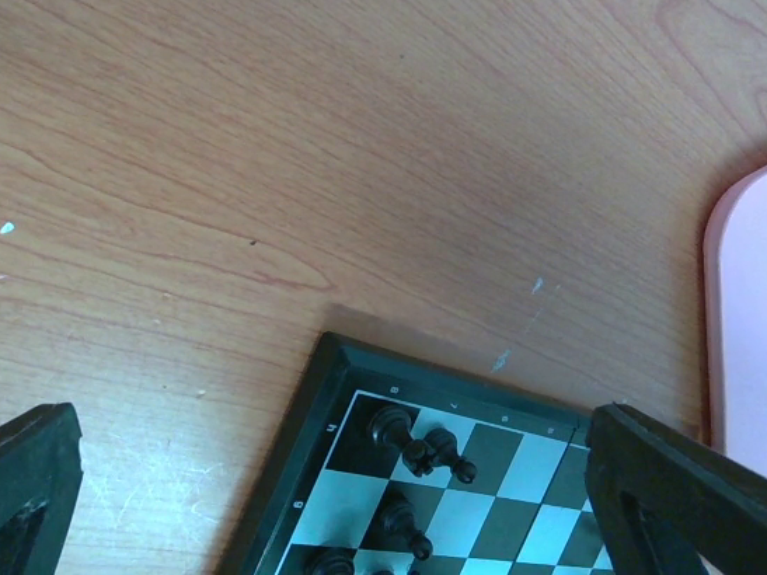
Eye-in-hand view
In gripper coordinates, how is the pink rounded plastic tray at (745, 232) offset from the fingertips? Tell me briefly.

You'd move 9.1 inches right, 2.1 inches down and 8.2 inches forward.

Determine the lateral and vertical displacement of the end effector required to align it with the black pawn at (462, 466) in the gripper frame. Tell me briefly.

Shift 2.0 inches right and 3.8 inches down.

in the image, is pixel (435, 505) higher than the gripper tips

No.

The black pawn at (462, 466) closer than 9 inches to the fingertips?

Yes.

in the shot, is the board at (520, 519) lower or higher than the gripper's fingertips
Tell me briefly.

In the shot, the board at (520, 519) appears lower than the gripper's fingertips.

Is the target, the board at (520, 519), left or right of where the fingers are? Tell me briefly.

Right for the board.

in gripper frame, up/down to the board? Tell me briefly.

About 6.2 inches down.

